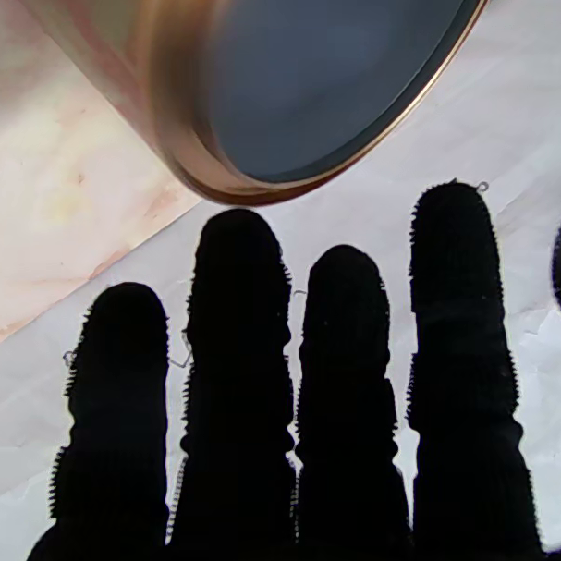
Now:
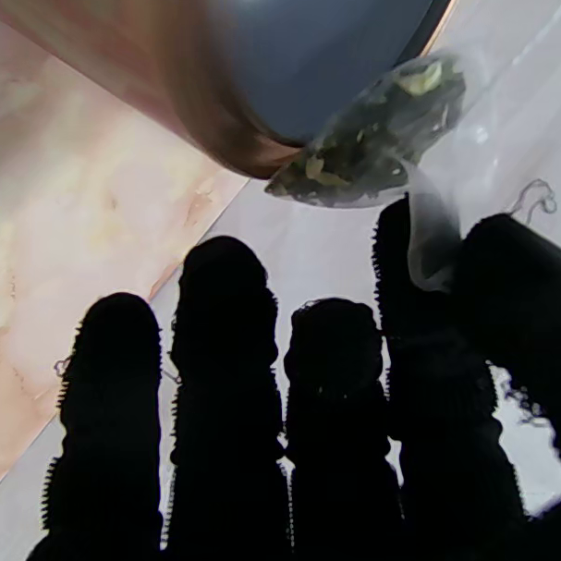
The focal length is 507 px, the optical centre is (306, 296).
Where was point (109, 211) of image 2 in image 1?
[73, 185]
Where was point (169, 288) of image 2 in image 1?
[116, 271]
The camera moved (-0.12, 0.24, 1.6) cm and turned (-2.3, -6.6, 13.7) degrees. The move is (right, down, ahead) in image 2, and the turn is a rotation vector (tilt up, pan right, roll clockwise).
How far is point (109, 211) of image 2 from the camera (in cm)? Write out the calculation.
Match in image 1: (73, 185)
Lens distortion: small
With the camera's turn undone = (73, 185) rotated by (2.3, 6.6, -13.7) degrees = (118, 219)
Parallax in x = 118 - 109 = 9 px, too small to triangulate
Depth: about 30.5 cm
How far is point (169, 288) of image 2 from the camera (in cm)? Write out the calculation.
Match in image 1: (116, 271)
Lens distortion: small
With the camera's turn undone = (116, 271) rotated by (2.3, 6.6, -13.7) degrees = (177, 289)
Parallax in x = 177 - 169 = 8 px, too small to triangulate
Depth: about 38.7 cm
